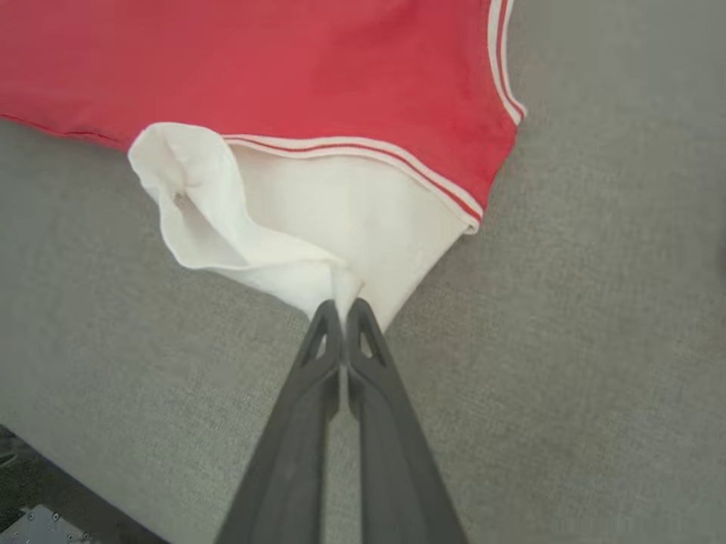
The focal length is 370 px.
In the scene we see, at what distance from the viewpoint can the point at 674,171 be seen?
0.205 meters

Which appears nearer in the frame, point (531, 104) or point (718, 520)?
point (718, 520)

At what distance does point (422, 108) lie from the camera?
0.208 m

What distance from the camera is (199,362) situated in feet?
0.652

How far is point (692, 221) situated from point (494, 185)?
104 millimetres

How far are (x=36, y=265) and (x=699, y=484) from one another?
0.381 metres

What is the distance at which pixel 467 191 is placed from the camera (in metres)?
0.190

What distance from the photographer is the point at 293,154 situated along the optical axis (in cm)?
19.1

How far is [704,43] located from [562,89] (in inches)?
4.34

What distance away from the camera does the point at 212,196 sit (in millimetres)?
147

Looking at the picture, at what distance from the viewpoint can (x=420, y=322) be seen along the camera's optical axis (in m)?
0.190

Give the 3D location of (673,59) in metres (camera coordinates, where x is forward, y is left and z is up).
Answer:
(0.234, -0.193, 0.132)

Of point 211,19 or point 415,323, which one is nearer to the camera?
point 415,323

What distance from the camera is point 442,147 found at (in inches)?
7.75

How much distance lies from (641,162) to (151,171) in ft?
0.806

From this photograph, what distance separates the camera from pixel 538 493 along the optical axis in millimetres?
166

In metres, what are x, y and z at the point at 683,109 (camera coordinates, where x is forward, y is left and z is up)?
(0.219, -0.186, 0.095)

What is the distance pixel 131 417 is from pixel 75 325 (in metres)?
0.067

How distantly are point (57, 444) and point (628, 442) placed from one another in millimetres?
310

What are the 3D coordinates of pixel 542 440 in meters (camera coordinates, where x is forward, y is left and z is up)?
(0.171, -0.085, -0.080)

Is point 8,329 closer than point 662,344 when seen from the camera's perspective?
No
